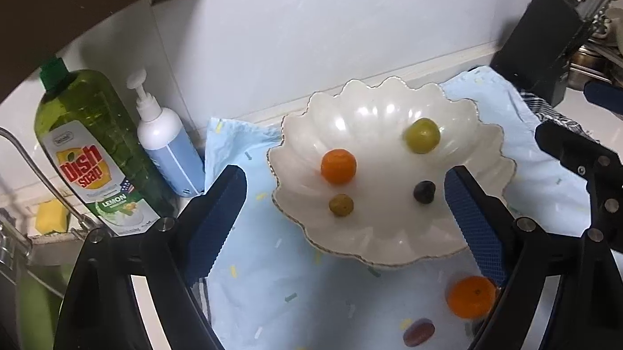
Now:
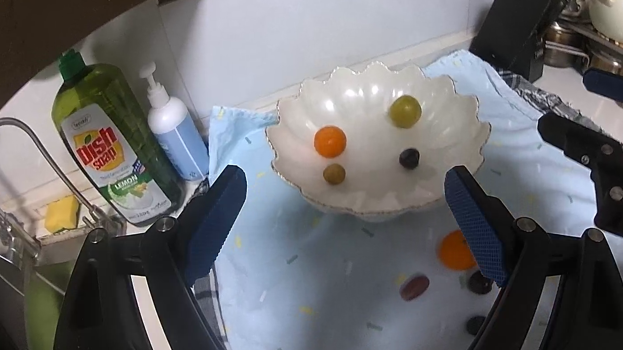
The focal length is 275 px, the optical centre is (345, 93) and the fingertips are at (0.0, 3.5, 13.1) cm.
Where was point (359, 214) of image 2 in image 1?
[366, 258]
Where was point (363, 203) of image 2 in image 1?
[370, 240]
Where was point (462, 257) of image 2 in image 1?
[471, 305]
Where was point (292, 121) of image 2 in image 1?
[298, 141]
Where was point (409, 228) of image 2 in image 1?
[419, 271]
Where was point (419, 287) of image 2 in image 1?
[424, 333]
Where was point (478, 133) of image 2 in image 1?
[501, 170]
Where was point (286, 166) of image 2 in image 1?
[288, 195]
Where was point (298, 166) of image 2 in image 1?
[301, 194]
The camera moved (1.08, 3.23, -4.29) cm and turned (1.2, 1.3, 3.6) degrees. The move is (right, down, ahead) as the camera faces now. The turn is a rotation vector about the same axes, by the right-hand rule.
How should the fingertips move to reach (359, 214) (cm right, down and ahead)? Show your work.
Same point in image 1: (366, 258)
Lens distortion: too large to triangulate
Estimated depth ≈ 23.4 cm
Right of the camera ≈ 1.3 cm
Down from the camera ≈ 11.1 cm
From the fingertips = (right, down, depth) - fingertips = (1.3, 11.1, 23.4) - (0.0, 3.5, 13.1) = (1.3, 7.6, 10.3) cm
If I closed now, would that point be between the fingertips? no
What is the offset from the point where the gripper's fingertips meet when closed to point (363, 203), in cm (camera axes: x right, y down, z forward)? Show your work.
Same point in image 1: (370, 240)
Lens distortion: too large to triangulate
Estimated depth ≈ 29.9 cm
Right of the camera ≈ 2.0 cm
Down from the camera ≈ 12.7 cm
From the fingertips = (right, down, depth) - fingertips = (2.0, 12.7, 29.9) - (0.0, 3.5, 13.1) = (2.0, 9.2, 16.8) cm
If I closed now, would that point be between the fingertips? no
